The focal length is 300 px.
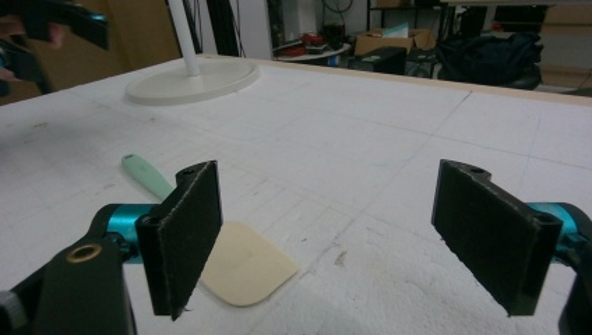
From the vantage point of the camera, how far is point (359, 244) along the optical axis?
0.17m

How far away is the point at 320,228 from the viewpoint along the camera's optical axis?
7.15 inches

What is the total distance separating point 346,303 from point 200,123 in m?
0.26

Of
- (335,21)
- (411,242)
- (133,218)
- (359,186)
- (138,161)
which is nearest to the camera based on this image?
(133,218)

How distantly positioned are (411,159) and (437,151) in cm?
2.7

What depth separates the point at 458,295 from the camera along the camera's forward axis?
138 mm

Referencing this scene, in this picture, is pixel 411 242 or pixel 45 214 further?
pixel 45 214

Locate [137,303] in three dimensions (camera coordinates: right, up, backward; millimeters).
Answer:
(-76, -66, -146)

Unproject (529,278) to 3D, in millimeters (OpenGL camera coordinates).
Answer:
(52, -24, -66)

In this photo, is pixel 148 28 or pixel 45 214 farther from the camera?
pixel 148 28

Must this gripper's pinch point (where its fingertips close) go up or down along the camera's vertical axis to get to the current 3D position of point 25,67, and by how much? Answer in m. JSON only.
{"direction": "up", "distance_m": 0.082}

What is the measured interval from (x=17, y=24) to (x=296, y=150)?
0.27m

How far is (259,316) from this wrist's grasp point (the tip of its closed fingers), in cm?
6.8

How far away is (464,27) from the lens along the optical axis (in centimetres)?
230.6

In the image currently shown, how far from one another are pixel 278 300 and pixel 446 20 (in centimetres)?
301.7

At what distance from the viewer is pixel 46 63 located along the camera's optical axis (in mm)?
1539

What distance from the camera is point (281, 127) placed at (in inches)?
12.16

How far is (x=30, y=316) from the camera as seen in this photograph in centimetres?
6.0

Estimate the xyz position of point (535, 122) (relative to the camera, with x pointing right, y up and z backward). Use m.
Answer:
(0.220, 0.042, -0.275)

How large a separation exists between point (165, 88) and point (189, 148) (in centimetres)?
19.0

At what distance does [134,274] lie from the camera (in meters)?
0.16

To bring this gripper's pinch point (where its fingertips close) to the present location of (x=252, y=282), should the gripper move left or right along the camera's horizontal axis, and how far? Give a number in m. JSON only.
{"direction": "left", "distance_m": 0.030}

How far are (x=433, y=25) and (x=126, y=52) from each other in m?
2.75

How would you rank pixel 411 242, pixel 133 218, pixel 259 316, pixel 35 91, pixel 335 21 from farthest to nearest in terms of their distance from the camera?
pixel 335 21 → pixel 35 91 → pixel 411 242 → pixel 259 316 → pixel 133 218

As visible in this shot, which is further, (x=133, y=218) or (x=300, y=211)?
(x=300, y=211)

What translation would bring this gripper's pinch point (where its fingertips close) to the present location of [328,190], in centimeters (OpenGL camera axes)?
(1.5, -0.8, -10.1)

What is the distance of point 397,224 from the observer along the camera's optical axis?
180 mm
